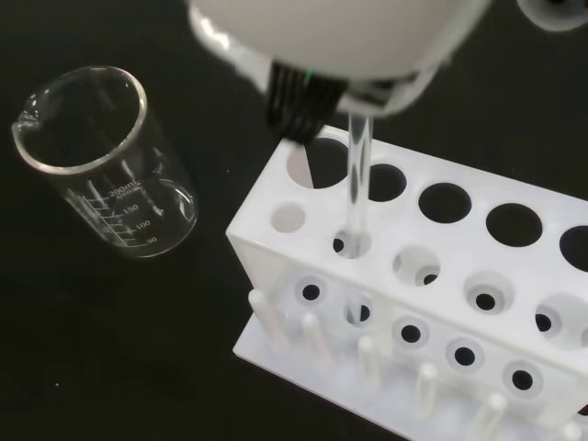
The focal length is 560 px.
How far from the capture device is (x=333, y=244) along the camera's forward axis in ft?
0.784

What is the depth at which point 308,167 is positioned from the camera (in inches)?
12.20

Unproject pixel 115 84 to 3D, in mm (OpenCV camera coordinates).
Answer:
(-97, -74, 303)

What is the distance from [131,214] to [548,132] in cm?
26.0

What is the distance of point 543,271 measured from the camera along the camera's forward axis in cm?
21.9

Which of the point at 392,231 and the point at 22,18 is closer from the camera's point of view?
the point at 392,231

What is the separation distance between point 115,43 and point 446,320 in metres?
0.367

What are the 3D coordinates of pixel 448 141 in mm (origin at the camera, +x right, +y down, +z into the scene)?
(99, -52, 366)

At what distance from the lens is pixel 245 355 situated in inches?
12.18

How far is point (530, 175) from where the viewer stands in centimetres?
34.5

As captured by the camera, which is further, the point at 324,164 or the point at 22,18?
the point at 22,18

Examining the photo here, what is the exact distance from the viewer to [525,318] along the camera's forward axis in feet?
0.694

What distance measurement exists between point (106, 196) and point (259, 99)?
0.516ft

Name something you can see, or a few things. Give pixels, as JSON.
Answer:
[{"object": "glass rod", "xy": [357, 187]}]

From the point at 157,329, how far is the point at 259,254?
10.2cm

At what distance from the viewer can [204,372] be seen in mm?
311

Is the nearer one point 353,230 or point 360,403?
point 353,230

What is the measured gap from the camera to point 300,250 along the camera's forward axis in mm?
239
